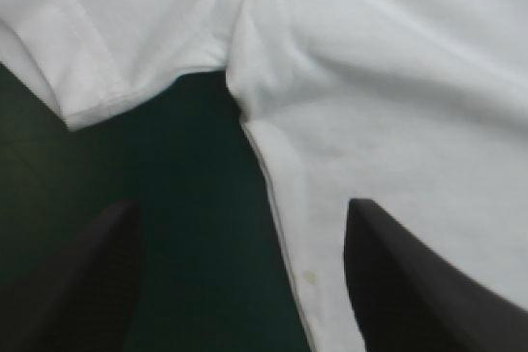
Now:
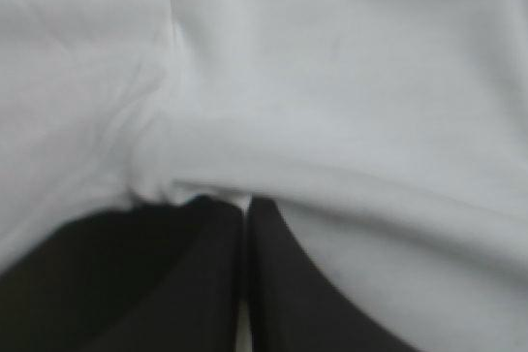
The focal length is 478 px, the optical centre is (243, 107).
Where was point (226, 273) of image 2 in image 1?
on the gripper
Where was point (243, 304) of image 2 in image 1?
on the gripper
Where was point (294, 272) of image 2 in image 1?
on the gripper
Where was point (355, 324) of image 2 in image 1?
on the gripper
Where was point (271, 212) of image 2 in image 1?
on the gripper
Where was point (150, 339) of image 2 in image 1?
on the gripper
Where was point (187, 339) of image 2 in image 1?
on the gripper
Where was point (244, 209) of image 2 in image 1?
on the gripper
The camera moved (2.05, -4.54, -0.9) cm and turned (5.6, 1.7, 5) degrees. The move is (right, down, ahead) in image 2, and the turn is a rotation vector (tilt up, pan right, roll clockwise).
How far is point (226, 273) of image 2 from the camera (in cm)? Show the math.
In image 1: it moves with the camera, so can't triangulate
Estimated depth: about 8.3 cm
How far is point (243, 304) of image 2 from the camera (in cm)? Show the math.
In image 1: it moves with the camera, so can't triangulate
Estimated depth: about 11.3 cm
